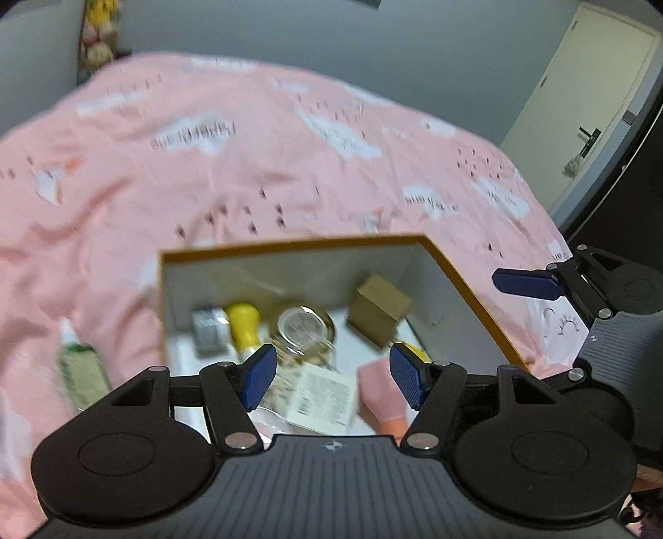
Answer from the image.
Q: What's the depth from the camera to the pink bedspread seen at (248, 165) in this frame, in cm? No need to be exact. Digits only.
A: 49
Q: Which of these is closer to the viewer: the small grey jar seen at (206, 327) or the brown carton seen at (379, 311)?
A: small grey jar
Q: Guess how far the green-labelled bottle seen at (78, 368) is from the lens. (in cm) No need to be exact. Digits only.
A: 21
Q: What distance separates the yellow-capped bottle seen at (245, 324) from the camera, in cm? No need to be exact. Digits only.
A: 31
